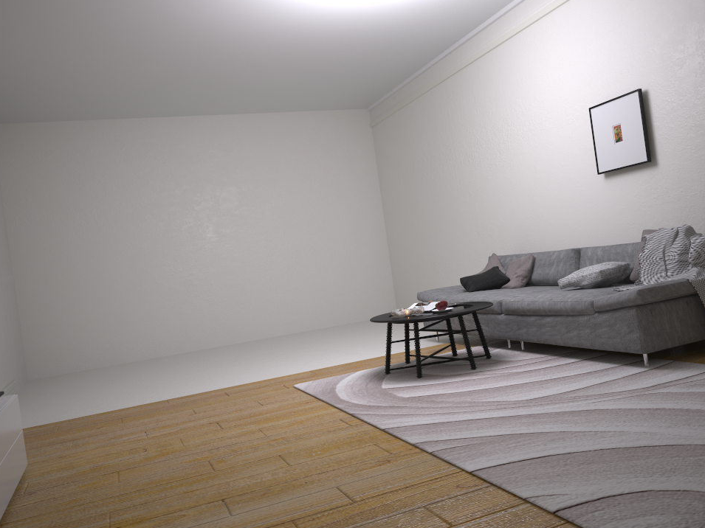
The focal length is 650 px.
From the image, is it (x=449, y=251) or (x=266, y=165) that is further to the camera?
(x=266, y=165)

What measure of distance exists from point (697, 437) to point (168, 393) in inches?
171

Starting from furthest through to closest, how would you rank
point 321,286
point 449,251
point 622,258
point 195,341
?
1. point 321,286
2. point 195,341
3. point 449,251
4. point 622,258

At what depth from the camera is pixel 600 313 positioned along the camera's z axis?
13.6 ft

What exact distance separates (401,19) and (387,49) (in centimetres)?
86

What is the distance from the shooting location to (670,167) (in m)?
4.85

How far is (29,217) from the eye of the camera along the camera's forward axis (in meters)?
8.41

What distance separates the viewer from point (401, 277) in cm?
973

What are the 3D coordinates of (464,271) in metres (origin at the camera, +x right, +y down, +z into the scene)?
(1.38, 0.10, 7.97)

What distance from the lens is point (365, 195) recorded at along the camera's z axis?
9.97m

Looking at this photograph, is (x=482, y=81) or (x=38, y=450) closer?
(x=38, y=450)

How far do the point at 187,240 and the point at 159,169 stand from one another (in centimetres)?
102

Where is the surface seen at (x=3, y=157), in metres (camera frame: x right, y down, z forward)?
(-4.34, -1.33, 8.34)

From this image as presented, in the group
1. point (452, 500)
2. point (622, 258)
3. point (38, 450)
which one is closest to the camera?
point (452, 500)

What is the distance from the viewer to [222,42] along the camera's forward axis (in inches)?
255

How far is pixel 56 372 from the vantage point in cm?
843

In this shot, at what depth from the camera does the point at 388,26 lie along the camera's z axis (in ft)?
21.7

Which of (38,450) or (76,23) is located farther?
(76,23)

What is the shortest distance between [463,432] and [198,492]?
123cm

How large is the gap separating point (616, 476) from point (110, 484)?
229 centimetres

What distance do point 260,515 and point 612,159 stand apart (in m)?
4.21

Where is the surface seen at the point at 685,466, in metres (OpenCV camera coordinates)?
(1.18, 0.72, 2.26)

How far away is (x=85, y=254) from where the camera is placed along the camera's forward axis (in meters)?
8.61
